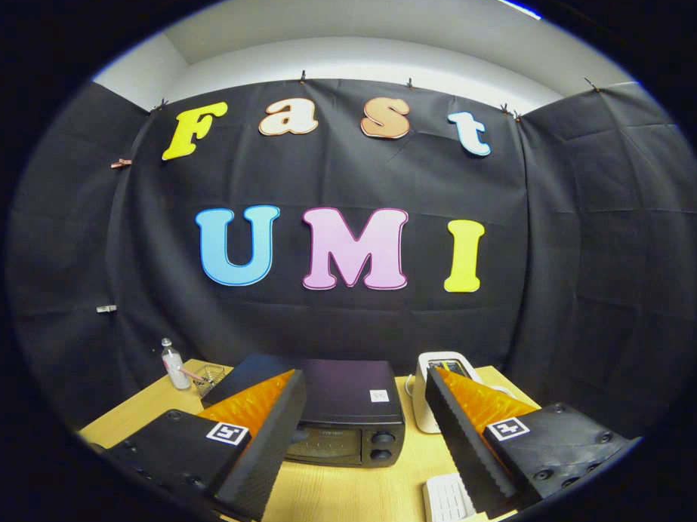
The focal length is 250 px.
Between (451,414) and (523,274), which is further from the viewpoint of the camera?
(523,274)

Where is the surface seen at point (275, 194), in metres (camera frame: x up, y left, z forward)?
(0.272, 0.264, 0.833)

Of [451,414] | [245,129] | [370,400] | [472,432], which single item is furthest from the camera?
[245,129]

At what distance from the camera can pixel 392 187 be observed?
0.862m

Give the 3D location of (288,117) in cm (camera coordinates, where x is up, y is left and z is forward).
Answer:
(67.3, 25.4, 82.5)

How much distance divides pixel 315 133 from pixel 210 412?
99.7 centimetres

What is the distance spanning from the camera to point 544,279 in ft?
2.652

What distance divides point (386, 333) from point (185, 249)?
0.846 metres

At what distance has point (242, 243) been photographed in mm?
829

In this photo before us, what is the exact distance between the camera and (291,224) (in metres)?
0.841

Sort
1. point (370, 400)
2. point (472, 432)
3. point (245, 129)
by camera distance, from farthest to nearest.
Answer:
point (245, 129), point (370, 400), point (472, 432)

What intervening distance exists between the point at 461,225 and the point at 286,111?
2.942 feet

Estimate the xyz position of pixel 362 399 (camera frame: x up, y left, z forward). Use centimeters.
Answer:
(-24.4, -1.9, 32.4)

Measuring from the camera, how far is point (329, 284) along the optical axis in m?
0.848

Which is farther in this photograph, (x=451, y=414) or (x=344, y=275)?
(x=344, y=275)

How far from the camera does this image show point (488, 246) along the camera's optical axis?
88.7 cm

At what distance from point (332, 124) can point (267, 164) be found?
0.310 meters

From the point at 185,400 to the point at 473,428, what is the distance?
0.717m

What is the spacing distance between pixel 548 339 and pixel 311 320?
3.269 ft

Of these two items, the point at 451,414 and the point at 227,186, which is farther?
the point at 227,186

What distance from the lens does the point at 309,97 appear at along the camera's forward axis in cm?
83.2

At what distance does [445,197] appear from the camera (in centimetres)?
87.7

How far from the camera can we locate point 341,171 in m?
0.845
